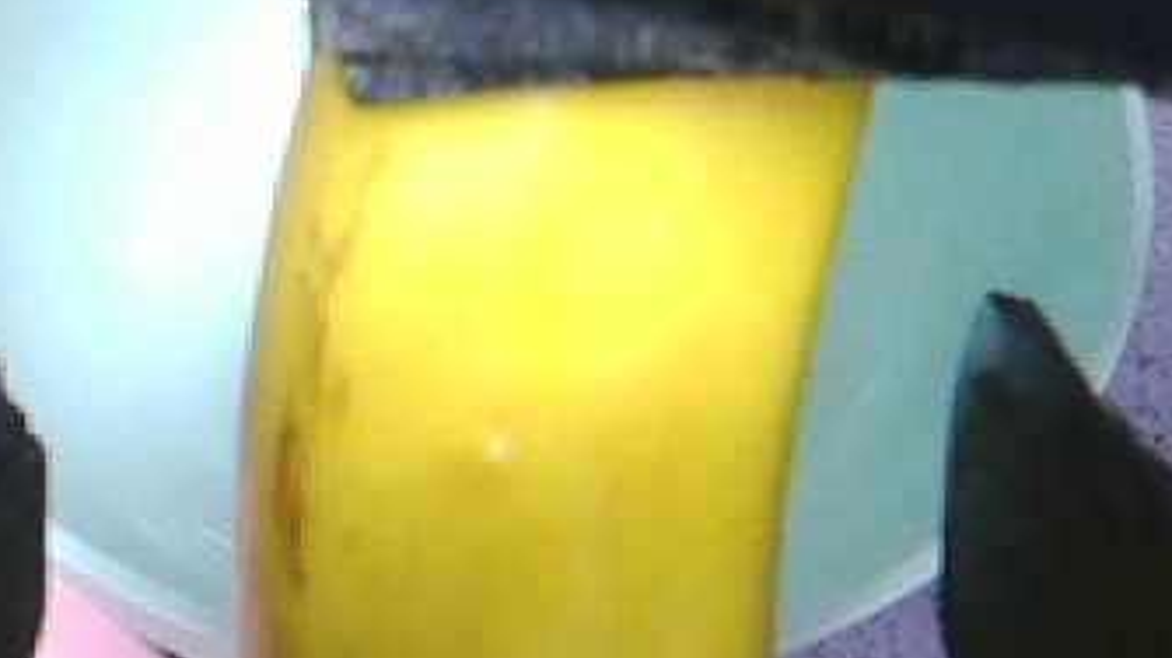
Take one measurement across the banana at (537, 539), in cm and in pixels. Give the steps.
Physical span ≈ 3.4 cm
Endpoints: (243, 539), (778, 539)
Apparent span = 778 − 243 = 535 px
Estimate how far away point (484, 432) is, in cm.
9.7
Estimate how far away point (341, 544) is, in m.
0.101
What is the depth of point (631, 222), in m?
0.097
